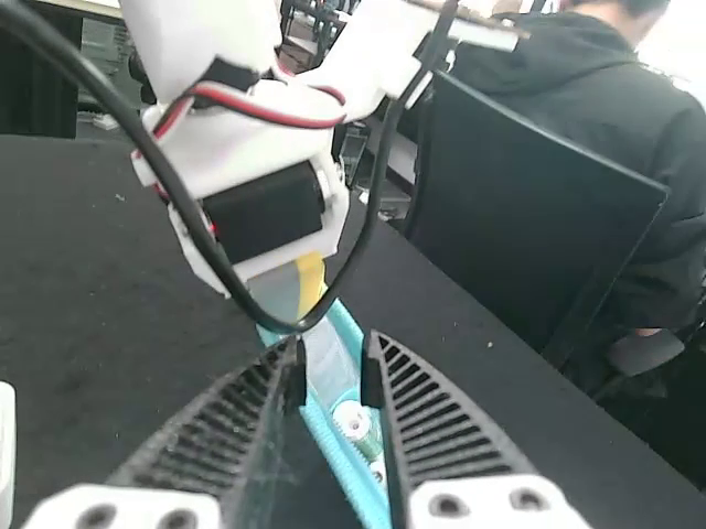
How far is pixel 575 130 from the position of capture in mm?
655

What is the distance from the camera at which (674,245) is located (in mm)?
642

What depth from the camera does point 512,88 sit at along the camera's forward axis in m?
0.712

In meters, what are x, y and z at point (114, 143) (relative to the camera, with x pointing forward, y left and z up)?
(0.605, 0.280, 0.138)

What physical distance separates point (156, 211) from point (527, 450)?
0.411 metres

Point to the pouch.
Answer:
(350,332)

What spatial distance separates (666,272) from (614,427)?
299 millimetres

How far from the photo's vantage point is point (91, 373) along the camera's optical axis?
0.335 metres

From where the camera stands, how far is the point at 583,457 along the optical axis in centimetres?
41.2

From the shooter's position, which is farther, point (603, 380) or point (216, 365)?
point (603, 380)

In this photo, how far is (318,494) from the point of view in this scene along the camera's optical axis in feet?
1.024

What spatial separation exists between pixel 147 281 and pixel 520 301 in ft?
1.686

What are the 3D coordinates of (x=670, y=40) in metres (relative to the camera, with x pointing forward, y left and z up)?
(2.143, -1.389, 0.937)

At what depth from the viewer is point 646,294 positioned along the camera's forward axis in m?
0.679

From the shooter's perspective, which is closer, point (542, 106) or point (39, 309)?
point (39, 309)

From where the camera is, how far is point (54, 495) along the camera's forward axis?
268mm

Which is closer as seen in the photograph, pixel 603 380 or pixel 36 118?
pixel 603 380

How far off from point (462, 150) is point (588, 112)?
16.2cm
